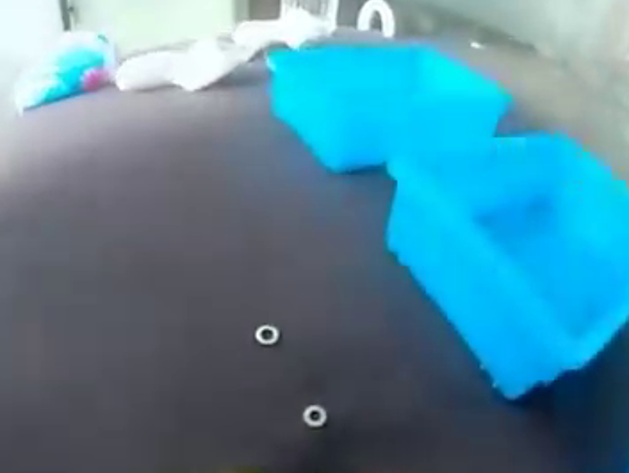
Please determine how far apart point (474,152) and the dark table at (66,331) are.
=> 8.9 in
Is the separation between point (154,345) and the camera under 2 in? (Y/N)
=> N
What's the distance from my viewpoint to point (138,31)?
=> 50.3 in
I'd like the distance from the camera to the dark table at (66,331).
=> 5.9 in
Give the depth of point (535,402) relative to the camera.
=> 5.4 in
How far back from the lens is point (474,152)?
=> 7.4 in
